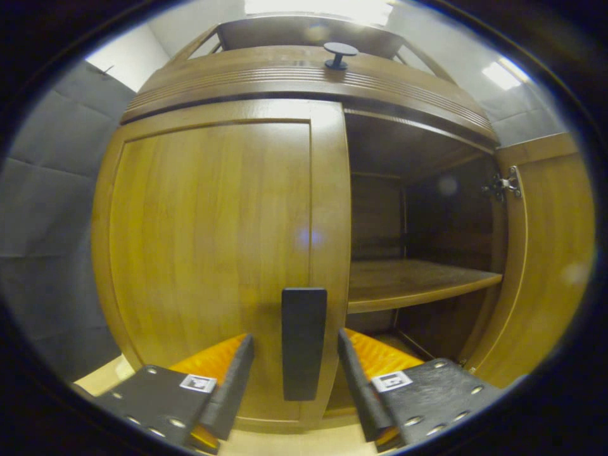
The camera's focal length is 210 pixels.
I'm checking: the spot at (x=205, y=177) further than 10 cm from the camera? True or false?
true
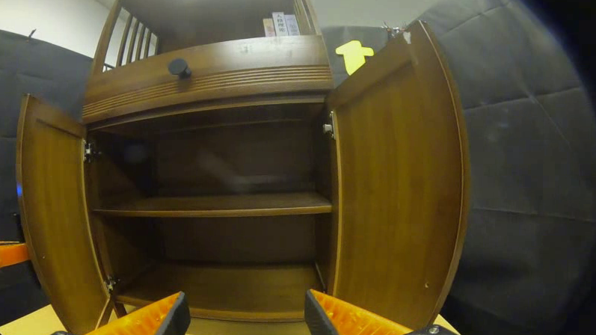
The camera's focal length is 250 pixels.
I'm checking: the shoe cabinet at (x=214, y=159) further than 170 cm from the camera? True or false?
false
